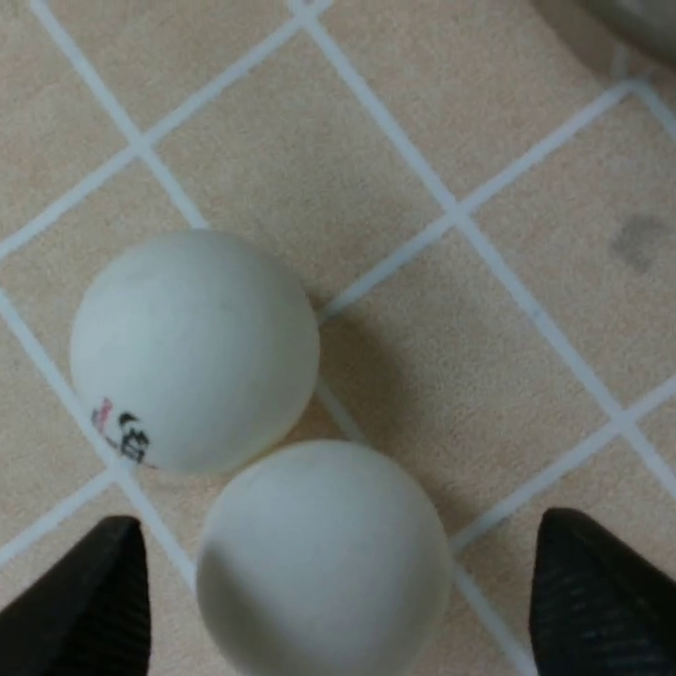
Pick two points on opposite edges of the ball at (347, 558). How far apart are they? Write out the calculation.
Physical span ≈ 3.8 cm
Edge pixels: (197, 558), (451, 558)
Span in pixels = 451 - 197 = 254 px
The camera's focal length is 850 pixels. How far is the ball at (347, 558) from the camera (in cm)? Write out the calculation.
Distance = focal length · physical span / span in pixels = 850 · 3.8 / 254 = 12.7 cm
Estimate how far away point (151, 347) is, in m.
0.122
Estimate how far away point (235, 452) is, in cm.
12.8
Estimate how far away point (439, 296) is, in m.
0.157
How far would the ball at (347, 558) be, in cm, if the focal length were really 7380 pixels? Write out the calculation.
Distance = focal length · physical span / span in pixels = 7380 · 3.8 / 254 = 110.4 cm
